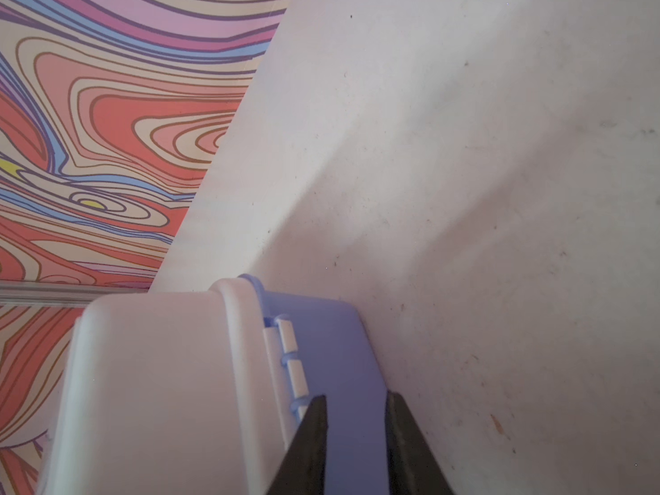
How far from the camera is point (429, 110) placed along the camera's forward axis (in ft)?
0.533

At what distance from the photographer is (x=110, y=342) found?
0.351ft

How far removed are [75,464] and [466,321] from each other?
0.461ft

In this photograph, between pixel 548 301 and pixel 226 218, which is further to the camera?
pixel 226 218

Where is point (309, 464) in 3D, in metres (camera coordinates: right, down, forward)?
(-0.004, 0.045, 0.068)

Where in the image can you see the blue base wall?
(338, 344)

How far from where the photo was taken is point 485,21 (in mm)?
143

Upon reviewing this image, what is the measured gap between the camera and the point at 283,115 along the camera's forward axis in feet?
1.006

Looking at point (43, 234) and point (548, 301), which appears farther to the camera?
point (43, 234)

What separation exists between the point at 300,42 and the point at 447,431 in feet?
1.074

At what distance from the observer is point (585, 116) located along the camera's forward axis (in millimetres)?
105

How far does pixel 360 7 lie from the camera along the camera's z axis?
0.227 metres

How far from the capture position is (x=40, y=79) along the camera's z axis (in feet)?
1.285

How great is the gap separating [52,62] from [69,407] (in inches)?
17.87

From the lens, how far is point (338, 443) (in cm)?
13.1

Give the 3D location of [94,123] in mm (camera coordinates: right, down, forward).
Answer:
(-329, -165, 445)

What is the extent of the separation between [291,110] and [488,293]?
247 mm

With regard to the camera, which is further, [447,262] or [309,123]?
[309,123]

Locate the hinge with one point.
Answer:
(289, 353)
